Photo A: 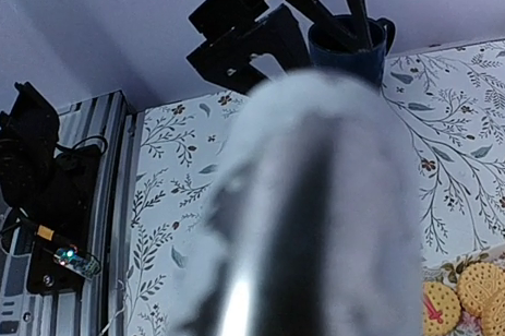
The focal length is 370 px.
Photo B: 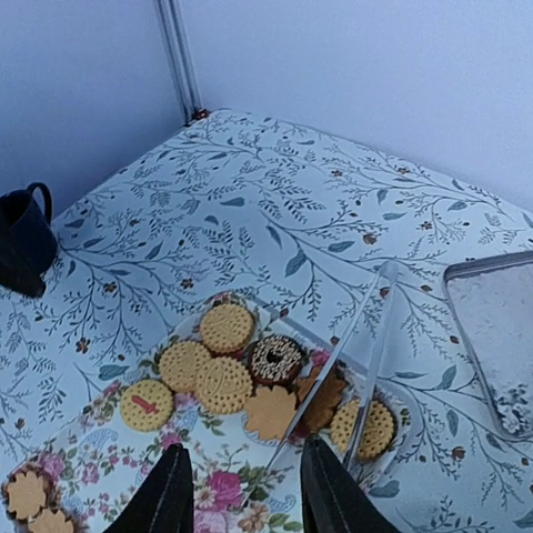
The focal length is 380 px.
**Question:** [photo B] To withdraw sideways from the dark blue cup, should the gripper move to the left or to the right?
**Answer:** right

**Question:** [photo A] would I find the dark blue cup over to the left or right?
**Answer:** right

